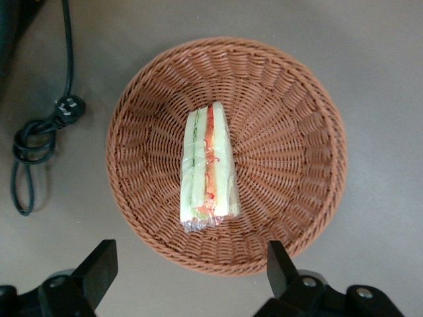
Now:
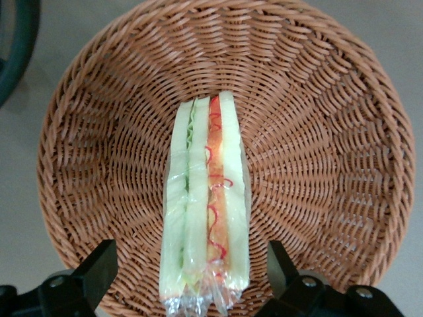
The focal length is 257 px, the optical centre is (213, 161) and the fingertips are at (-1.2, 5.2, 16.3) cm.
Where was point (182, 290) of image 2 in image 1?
[191, 217]
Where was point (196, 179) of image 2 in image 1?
[198, 159]
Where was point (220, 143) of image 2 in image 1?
[212, 136]
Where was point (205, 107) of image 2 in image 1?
[205, 113]
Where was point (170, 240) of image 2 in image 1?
[184, 192]
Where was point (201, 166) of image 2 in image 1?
[201, 151]
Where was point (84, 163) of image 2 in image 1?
[132, 157]
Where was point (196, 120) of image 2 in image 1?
[199, 123]
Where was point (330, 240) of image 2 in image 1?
[302, 198]
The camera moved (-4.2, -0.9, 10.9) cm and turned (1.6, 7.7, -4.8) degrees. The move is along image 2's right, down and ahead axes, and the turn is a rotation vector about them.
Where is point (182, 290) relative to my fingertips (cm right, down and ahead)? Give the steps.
Match in image 1: (191, 217)
Lens distortion: small
With the camera's turn undone = (191, 217) rotated by (-1.6, -7.7, 4.8) degrees = (150, 222)
Parallax in y = 222 − 290 = -68 px
Pixels from centre = 222 − 161 = 61 px
Depth = (focal length × move down − pixels from centre × move ahead) ÷ parallax = (257 × (-0.9) − 61 × 10.9) ÷ (-68) = (-231.3 − 664.9) ÷ (-68) = -896.2 ÷ (-68) = 13.2 cm
Right of the camera = (x − centre x) × depth ÷ focal length = (182 − 213) × 13.2 ÷ 257 = -1.6 cm
Down from the camera = (y − centre y) × depth ÷ focal length = (290 − 161) × 13.2 ÷ 257 = 6.6 cm
Offset = (right, down, depth) − fingertips = (-1.6, 6.6, 13.2) − (-1.2, 5.2, 16.3) = (-0.4, 1.4, -3.1) cm
Between the fingers? maybe
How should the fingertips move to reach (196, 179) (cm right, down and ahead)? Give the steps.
Match in image 1: (198, 159)
Lens distortion: small
With the camera's turn undone = (198, 159) rotated by (-1.6, -7.7, 4.8) degrees = (163, 163)
Parallax in x = 163 − 196 = -33 px
Pixels from centre = 163 − 213 = -50 px
Depth = (focal length × move right − pixels from centre × move ahead) ÷ parallax = (257 × (-4.2) − (-50) × 10.9) ÷ (-33) = (-1079.4 − (-545)) ÷ (-33) = -534.4 ÷ (-33) = 16.2 cm
Right of the camera = (x − centre x) × depth ÷ focal length = (196 − 213) × 16.2 ÷ 257 = -1.1 cm
Down from the camera = (y − centre y) × depth ÷ focal length = (179 − 161) × 16.2 ÷ 257 = 1.1 cm
Offset = (right, down, depth) − fingertips = (-1.1, 1.1, 16.2) − (-1.2, 5.2, 16.3) = (0.1, -4.1, -0.1) cm
Between the fingers? no
